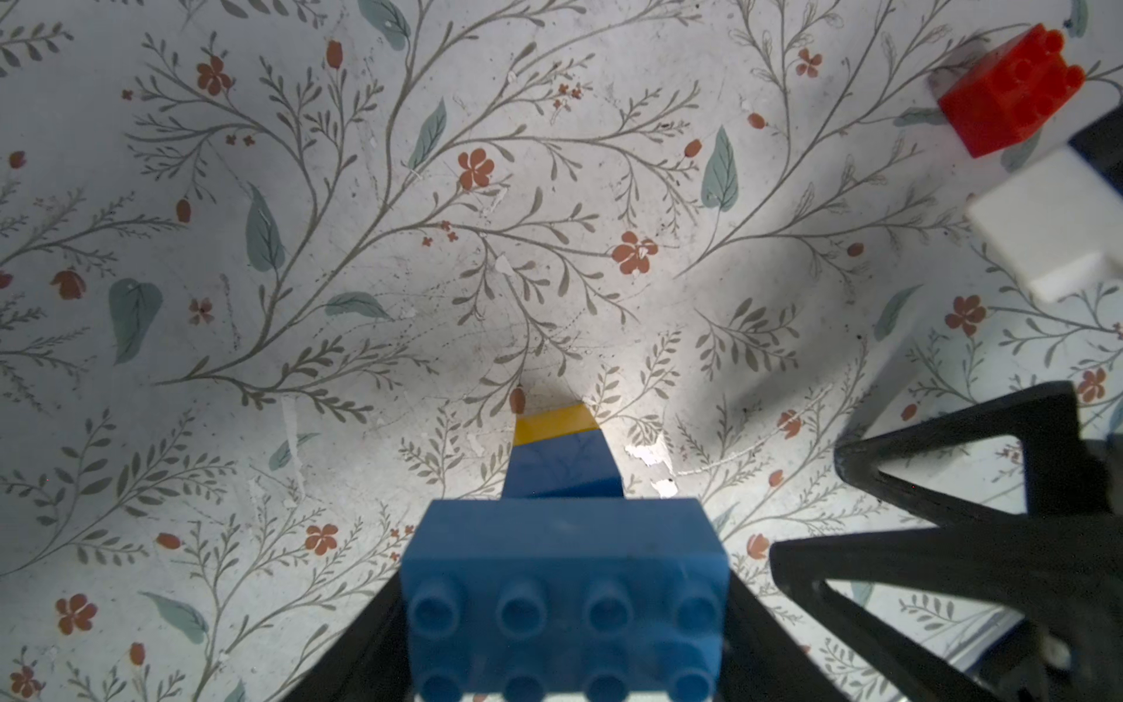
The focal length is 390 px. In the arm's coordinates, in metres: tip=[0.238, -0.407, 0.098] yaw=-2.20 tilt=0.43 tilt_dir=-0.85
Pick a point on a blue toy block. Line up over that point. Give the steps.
Blue toy block: pixel (565, 583)
Spot straight below the gripper: (561, 573)
Gap right in the image ≈ -0.002 m
Gap up in the image ≈ 0.012 m, after correcting for the viewing angle (in raw pixels, the point is below the landing spot)
Image right, in the arm's axes = (cos(yaw), sin(yaw)) = (cos(-2.20), sin(-2.20)) = (-0.589, -0.808)
Image up, in the arm's axes = (-sin(yaw), cos(yaw)) = (0.808, -0.589)
Move = gap right × image right + gap up × image up = -0.002 × (-0.589, -0.808) + 0.012 × (0.808, -0.589) = (0.011, -0.005) m
Goal = tip + move = (0.238, -0.407) + (0.011, -0.005) = (0.249, -0.412) m
Distance to move = √(0.011² + (-0.005)²) = 0.012 m
Lined up already (within 0.02 m)? 0.012 < 0.02, so yes
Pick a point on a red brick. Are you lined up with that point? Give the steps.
Red brick: pixel (1014, 92)
Spot straight below the gripper: (561, 573)
Gap right in the image ≈ 0.194 m
Gap up in the image ≈ 0.147 m
Image right, in the arm's axes = (cos(yaw), sin(yaw)) = (cos(-2.20), sin(-2.20)) = (-0.589, -0.808)
Image up, in the arm's axes = (-sin(yaw), cos(yaw)) = (0.808, -0.589)
Move = gap right × image right + gap up × image up = 0.194 × (-0.589, -0.808) + 0.147 × (0.808, -0.589) = (0.005, -0.243) m
Goal = tip + move = (0.238, -0.407) + (0.005, -0.243) = (0.243, -0.650) m
Distance to move = √(0.005² + (-0.243)²) = 0.243 m
Lined up (within 0.02 m)? 0.243 ≥ 0.02, so no
